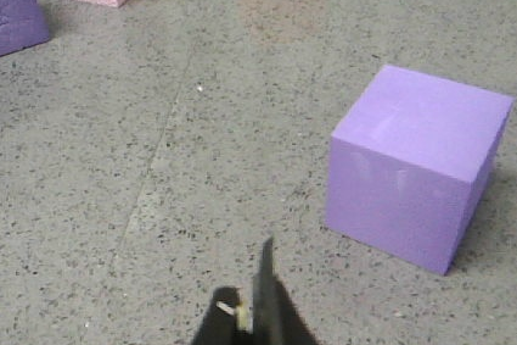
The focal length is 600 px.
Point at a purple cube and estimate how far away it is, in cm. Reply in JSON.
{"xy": [415, 144], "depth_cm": 24.4}
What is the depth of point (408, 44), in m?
0.403
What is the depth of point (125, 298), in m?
0.269
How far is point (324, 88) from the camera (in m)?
0.374
